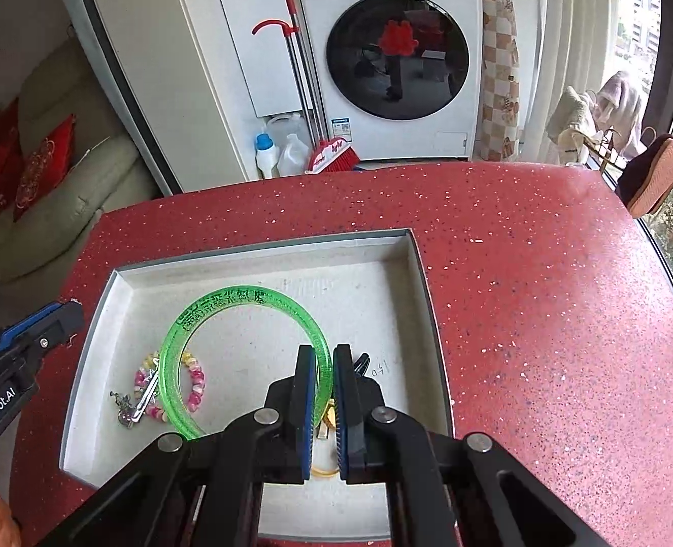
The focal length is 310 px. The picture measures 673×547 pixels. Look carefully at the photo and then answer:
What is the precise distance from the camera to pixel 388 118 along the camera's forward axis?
105.6 centimetres

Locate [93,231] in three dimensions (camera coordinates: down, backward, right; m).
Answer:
(-0.067, -0.378, -0.380)

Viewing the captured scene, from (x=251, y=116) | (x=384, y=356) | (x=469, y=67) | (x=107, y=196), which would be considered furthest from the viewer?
(x=251, y=116)

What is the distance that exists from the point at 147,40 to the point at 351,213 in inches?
31.74

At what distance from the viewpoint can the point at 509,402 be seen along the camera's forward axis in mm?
180

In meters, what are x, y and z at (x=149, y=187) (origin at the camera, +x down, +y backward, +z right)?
(-0.330, -0.996, -0.702)

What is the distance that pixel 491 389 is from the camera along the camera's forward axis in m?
0.188

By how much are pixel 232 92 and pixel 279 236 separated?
0.829 metres

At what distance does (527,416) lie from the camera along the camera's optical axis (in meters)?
0.170

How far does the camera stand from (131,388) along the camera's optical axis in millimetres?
217

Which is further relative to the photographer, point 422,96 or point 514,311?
point 422,96

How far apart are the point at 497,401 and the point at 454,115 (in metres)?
1.143

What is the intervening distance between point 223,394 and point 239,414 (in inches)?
0.83

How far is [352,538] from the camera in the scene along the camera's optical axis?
0.118m

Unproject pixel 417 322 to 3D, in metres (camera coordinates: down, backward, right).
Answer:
(0.036, -0.222, 0.060)

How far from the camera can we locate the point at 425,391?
190 mm

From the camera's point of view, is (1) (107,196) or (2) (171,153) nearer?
(1) (107,196)

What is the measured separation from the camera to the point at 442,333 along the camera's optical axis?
0.721 feet

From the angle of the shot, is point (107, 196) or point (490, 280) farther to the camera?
point (107, 196)

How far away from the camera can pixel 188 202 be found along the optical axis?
1.206ft

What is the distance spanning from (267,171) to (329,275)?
0.944 m

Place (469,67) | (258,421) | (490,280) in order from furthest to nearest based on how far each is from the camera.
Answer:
(469,67) → (490,280) → (258,421)

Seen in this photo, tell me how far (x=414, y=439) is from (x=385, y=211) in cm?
26.1
